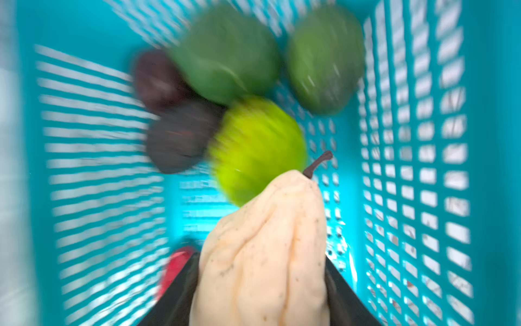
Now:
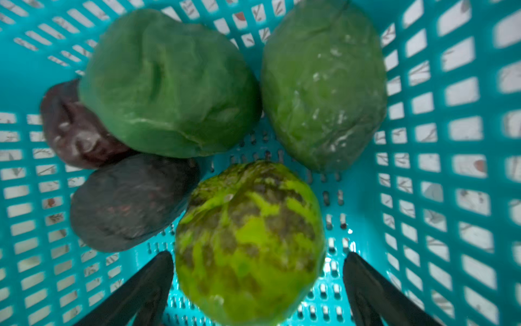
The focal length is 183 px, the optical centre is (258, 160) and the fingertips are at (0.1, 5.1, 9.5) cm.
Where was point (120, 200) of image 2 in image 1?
[186, 127]
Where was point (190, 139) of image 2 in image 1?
[237, 83]
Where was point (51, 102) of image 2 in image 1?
[145, 61]
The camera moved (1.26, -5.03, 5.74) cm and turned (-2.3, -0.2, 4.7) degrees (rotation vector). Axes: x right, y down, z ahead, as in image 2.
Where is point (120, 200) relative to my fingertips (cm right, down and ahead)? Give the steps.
Same point in image 1: (186, 127)
Lens distortion: small
Corrected for the turn = (186, 127) rotated by (2.3, 0.2, -4.7) degrees = (183, 125)
Parallax in y = 125 − 200 = -75 px
Pixels from centre = 125 − 160 = -35 px
Depth = (focal length × move down − pixels from centre × move ahead) / parallax = (183 × (-5.03) − (-35) × 5.74) / (-75) = (-920.49 − (-200.9)) / (-75) = -719.59 / (-75) = 9.6 cm
Right of the camera = (x − centre x) × depth / focal length = (120 − 258) × 9.6 / 183 = -7.2 cm
Down from the camera = (y − centre y) × depth / focal length = (200 − 160) × 9.6 / 183 = 2.1 cm
Offset = (right, down, depth) − fingertips = (-7.2, 2.1, 9.6) − (0.1, 5.1, 9.5) = (-7.3, -3.0, 0.1) cm
Would closing now pinch that exact spot? no
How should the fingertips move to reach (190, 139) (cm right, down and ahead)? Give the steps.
Same point in image 1: (237, 83)
Lens distortion: small, but non-square pixels can throw off triangulation
Depth ≈ 8.7 cm
Right of the camera = (x − centre x) × depth / focal length = (190 − 258) × 8.7 / 183 = -3.2 cm
Down from the camera = (y − centre y) × depth / focal length = (139 − 160) × 8.7 / 183 = -1.0 cm
Offset = (right, down, depth) − fingertips = (-3.2, -1.0, 8.7) − (0.1, 5.1, 9.5) = (-3.3, -6.1, -0.8) cm
Would closing now pinch that exact spot? no
